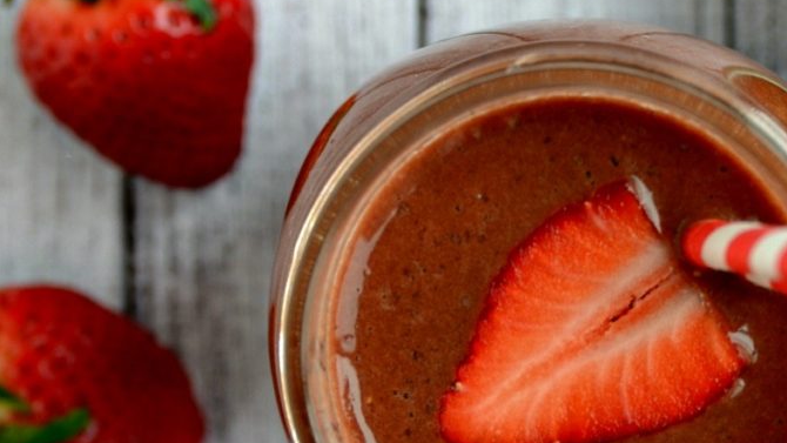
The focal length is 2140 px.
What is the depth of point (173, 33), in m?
0.314
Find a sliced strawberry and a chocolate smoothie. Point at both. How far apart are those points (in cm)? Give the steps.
Sliced strawberry: pixel (587, 337), depth ≈ 28.5 cm
Chocolate smoothie: pixel (441, 311), depth ≈ 28.4 cm
Difference in the image plane ≈ 2.0 cm
Depth difference = 28.5 - 28.4 = 0.1 cm
Straight-line distance = √(difference in the image plane² + depth difference²) = √(2.0² + 0.1²) = 2.0 cm
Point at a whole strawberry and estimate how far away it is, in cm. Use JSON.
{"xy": [145, 47], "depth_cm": 31.5}
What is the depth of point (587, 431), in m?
0.285
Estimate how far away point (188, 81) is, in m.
0.317
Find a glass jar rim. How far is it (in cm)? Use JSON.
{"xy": [540, 82], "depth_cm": 28.1}
